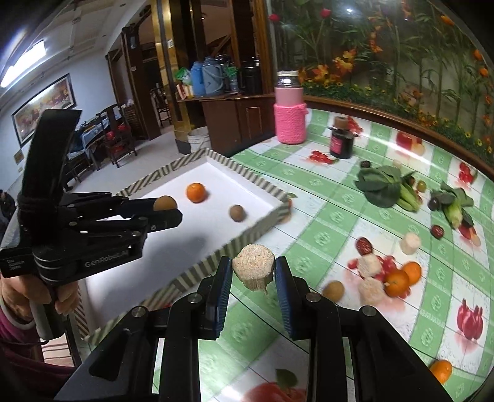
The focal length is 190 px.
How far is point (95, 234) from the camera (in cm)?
9.6
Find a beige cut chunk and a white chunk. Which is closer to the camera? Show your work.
Beige cut chunk: at (253, 265), depth ≈ 11.2 cm
White chunk: at (369, 265), depth ≈ 17.5 cm
Depths: 11.2 < 17.5
Answer: beige cut chunk
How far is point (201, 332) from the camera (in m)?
0.064
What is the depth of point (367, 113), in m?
0.843
